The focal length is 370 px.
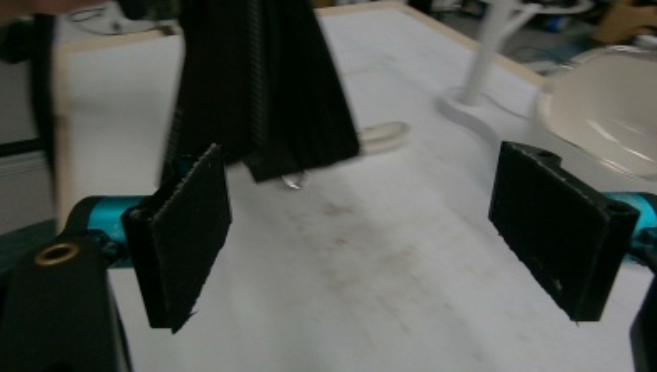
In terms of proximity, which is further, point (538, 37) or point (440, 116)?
point (538, 37)

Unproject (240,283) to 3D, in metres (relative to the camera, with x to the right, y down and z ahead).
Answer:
(-0.056, 0.062, 0.233)

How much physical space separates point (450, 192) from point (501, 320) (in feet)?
0.36

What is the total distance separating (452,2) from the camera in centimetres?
219.8

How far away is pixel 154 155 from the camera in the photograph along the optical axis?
31.9 cm

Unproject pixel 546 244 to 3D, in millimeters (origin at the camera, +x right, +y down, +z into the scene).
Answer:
(52, 14, 87)

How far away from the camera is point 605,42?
6.593 feet

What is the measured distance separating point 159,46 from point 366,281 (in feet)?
1.38

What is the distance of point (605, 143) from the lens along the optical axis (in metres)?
0.29

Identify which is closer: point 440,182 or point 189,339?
point 189,339

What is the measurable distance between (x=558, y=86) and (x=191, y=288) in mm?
306

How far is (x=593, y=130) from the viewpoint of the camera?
29.9 cm

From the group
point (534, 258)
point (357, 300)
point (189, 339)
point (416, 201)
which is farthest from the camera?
point (416, 201)

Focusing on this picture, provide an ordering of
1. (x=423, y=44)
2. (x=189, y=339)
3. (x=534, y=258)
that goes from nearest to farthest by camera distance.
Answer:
(x=534, y=258), (x=189, y=339), (x=423, y=44)

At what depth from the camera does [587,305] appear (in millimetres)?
77

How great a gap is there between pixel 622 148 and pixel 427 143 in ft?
0.51

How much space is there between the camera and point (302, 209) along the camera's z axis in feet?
0.92

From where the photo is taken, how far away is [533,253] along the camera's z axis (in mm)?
92

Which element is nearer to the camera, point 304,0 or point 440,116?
point 304,0

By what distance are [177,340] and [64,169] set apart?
0.636 ft

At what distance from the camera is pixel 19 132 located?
42.30 inches

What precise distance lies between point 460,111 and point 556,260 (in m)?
0.32

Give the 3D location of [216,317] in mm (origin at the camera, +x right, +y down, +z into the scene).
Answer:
(-66, 77, 216)
